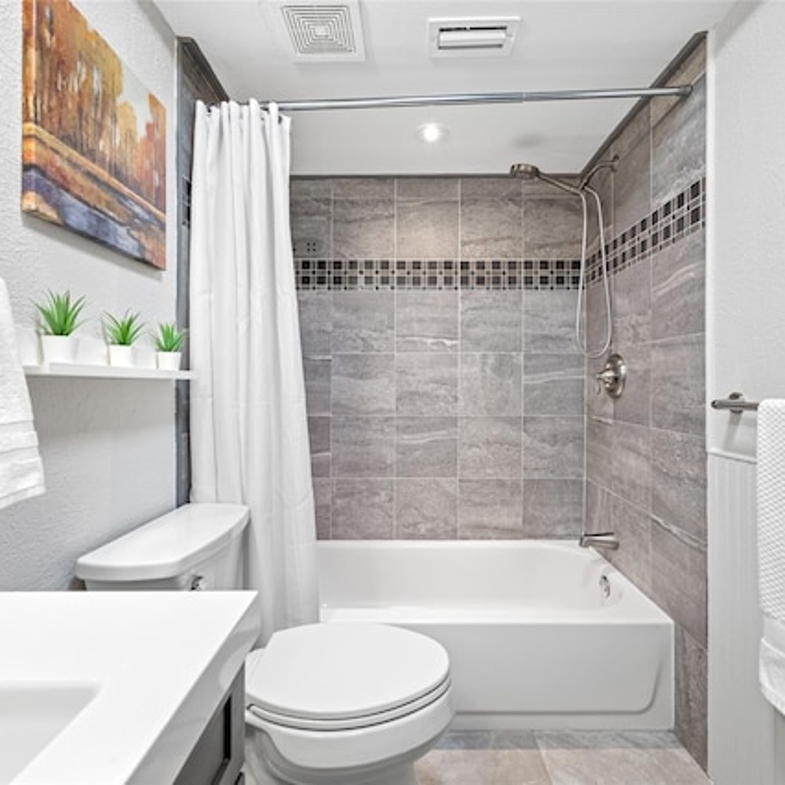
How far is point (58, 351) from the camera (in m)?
1.034
